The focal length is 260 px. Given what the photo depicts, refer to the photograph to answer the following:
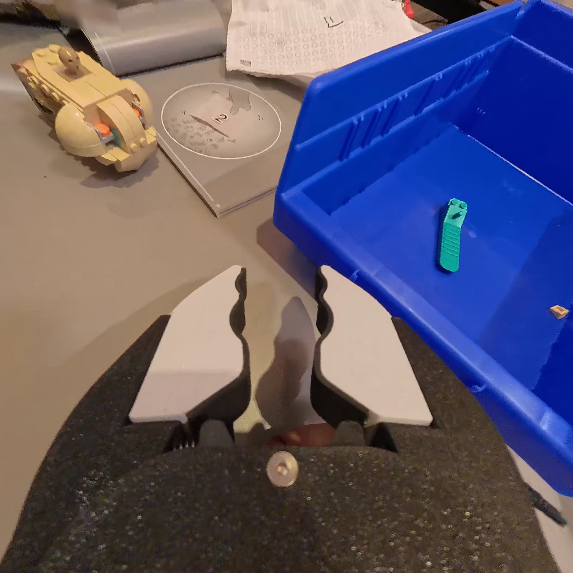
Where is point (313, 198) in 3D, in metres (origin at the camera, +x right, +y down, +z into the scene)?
(0.017, -0.058, 0.174)

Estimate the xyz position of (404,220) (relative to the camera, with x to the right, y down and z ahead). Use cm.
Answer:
(10.0, -5.7, 22.6)

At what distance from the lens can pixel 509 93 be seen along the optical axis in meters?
0.261

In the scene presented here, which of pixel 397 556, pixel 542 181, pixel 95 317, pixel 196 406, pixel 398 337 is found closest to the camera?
pixel 397 556

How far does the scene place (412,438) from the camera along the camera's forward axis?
5.9 cm

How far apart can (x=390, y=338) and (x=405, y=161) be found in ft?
0.783

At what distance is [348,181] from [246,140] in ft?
0.345

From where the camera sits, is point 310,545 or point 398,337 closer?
point 310,545

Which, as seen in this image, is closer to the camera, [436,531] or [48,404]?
[436,531]

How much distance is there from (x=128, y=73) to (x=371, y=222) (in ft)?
0.867

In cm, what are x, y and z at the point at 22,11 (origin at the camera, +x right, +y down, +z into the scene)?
(-25.5, -26.6, 24.8)

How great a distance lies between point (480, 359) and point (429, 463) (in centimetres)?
9.2

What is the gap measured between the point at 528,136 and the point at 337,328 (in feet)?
1.086

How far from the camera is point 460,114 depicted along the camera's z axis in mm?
290

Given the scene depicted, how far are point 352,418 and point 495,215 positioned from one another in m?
0.271

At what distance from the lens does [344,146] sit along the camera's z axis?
0.161m

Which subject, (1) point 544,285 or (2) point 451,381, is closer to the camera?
(2) point 451,381

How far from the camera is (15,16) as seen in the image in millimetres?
262

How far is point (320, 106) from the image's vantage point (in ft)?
0.397

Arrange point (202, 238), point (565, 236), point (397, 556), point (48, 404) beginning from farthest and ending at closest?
point (565, 236), point (202, 238), point (48, 404), point (397, 556)

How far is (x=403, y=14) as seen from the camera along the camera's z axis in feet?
1.086

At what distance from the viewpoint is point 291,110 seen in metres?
0.270

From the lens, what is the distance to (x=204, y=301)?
99mm
